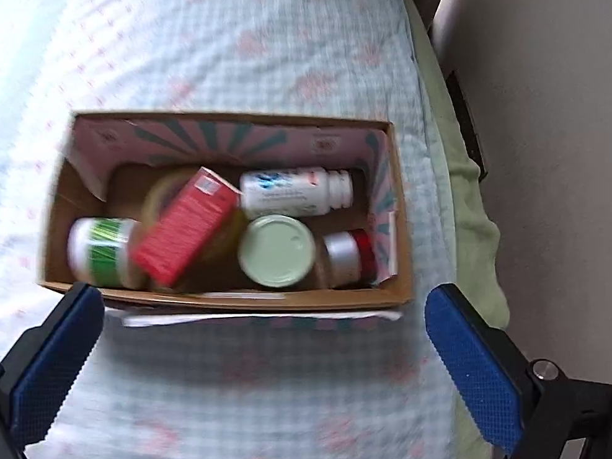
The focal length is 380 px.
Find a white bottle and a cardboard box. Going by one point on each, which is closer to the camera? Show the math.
White bottle: pixel (308, 190), depth ≈ 36.2 cm
Cardboard box: pixel (118, 154), depth ≈ 40.2 cm
Depths: 36.2 < 40.2
Closer to the camera: white bottle
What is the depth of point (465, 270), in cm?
38.3
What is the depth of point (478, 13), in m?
0.598
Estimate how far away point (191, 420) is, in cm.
31.5
